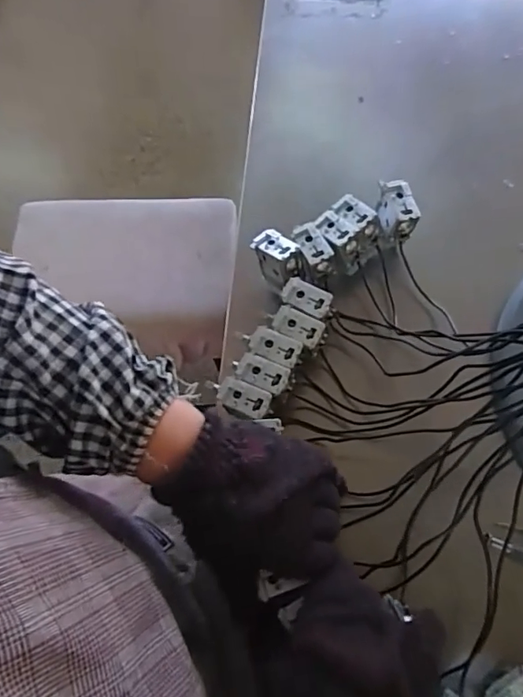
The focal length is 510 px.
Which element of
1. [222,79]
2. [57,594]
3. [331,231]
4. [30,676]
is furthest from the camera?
[222,79]

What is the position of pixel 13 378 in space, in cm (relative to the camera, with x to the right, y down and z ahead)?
(-13.3, 1.8, 29.3)

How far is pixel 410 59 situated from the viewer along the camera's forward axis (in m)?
0.60

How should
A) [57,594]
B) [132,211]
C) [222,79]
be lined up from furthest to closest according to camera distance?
[222,79] > [132,211] > [57,594]

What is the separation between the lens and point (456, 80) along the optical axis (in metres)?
0.58

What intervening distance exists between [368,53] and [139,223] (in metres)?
0.42

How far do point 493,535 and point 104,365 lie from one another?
311mm

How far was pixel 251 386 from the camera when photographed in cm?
38.6

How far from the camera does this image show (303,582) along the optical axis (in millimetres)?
323

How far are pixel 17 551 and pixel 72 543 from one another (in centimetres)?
3.7

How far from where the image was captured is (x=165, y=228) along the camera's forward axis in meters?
0.85

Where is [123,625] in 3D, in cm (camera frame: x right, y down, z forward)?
(-6.6, 13.5, 24.4)

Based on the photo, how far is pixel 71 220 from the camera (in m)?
0.86

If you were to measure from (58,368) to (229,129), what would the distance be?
5.812 feet

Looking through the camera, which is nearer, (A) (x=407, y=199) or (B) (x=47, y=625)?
(B) (x=47, y=625)

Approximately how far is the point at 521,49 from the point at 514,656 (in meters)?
0.63

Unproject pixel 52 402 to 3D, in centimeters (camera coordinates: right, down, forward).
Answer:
(-11.6, 3.2, 30.0)

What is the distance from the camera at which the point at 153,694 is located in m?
0.24

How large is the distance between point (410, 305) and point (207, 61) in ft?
6.31

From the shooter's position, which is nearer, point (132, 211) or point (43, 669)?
point (43, 669)

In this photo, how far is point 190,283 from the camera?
31.42 inches

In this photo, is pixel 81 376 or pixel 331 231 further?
pixel 331 231

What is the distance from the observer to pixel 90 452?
305 mm
